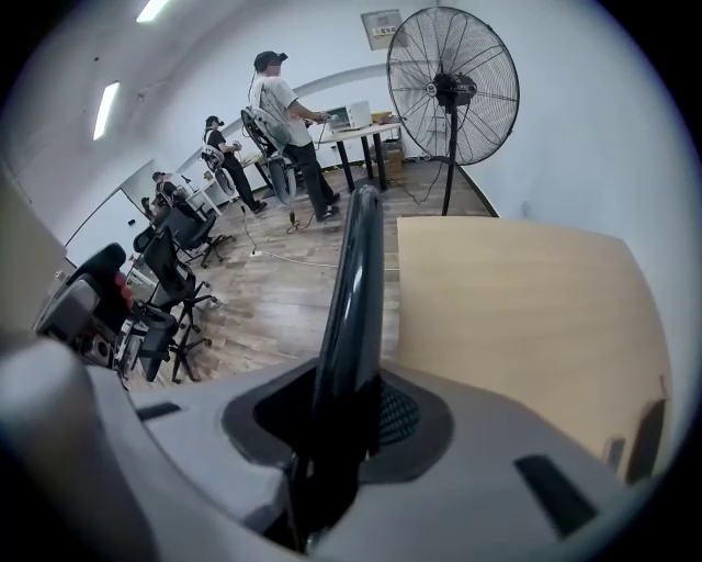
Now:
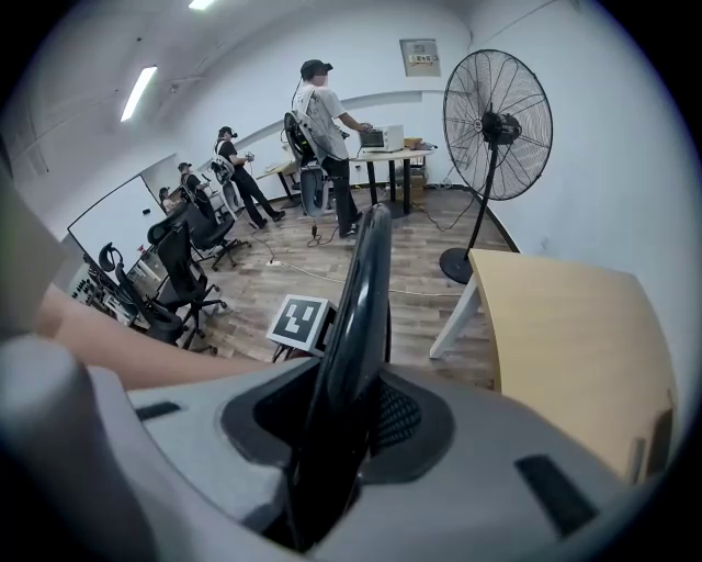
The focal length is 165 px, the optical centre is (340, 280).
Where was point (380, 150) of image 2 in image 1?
[347, 129]
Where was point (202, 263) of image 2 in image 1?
[191, 263]
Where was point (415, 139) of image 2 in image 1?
[383, 113]
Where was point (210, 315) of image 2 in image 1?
[202, 310]
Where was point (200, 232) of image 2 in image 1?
[185, 232]
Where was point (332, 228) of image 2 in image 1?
[310, 213]
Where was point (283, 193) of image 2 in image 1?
[263, 183]
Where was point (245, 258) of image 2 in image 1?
[230, 252]
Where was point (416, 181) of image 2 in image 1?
[393, 156]
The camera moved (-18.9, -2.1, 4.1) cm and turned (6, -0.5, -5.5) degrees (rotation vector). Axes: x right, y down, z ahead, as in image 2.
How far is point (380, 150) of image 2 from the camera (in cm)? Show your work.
Match in image 1: (347, 129)
Lens distortion: too large to triangulate
Estimated depth ≈ 145.9 cm
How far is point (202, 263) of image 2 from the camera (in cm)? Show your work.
Match in image 1: (191, 263)
Lens distortion: too large to triangulate
Estimated depth ≈ 240.6 cm
